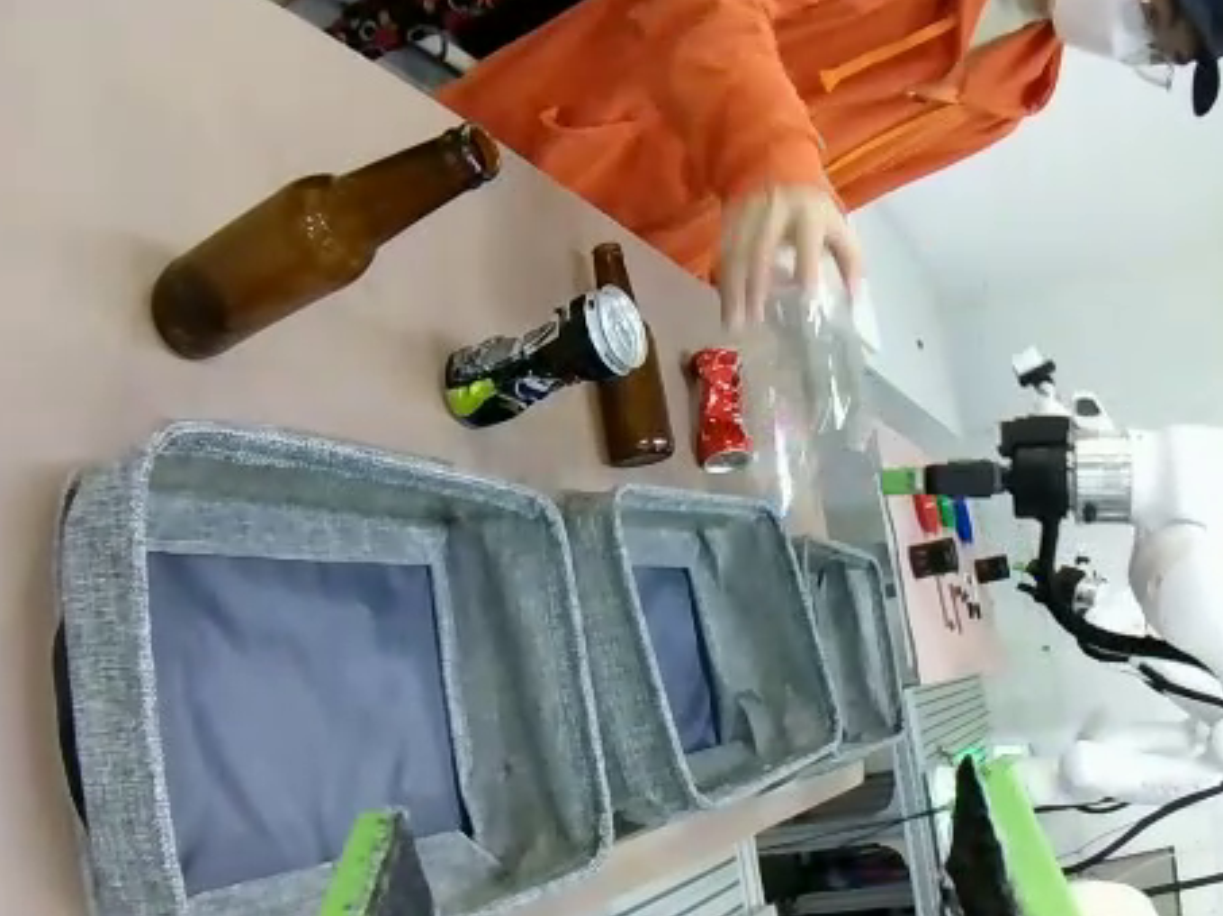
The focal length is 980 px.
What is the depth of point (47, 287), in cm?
37.3
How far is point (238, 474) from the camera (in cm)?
42.5
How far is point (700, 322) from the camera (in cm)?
103.9
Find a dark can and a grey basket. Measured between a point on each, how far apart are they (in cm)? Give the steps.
Dark can: at (595, 341), depth ≈ 56.6 cm
Grey basket: at (228, 495), depth ≈ 43.8 cm
Gap in the image plane ≈ 19.5 cm
Depth gap = 56.6 - 43.8 = 12.8 cm
Straight-line distance = √(gap in the image plane² + depth gap²) = √(19.5² + 12.8²) = 23.3 cm
